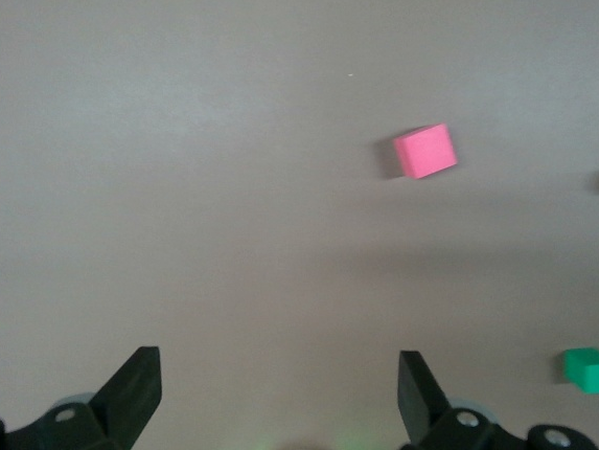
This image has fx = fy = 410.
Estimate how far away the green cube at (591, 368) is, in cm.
64.7
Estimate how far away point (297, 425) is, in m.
0.697
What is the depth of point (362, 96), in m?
0.599
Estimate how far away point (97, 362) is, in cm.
67.5
